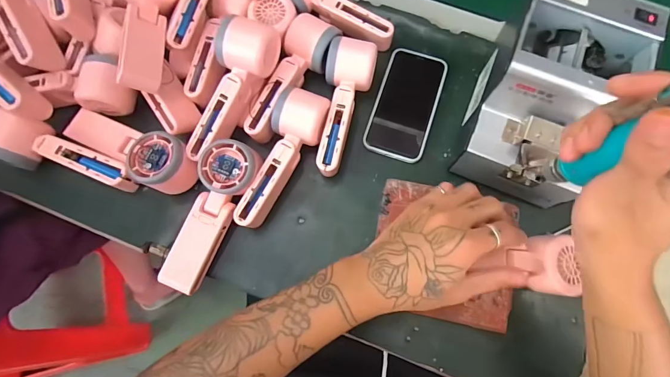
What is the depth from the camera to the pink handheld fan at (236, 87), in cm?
40.4
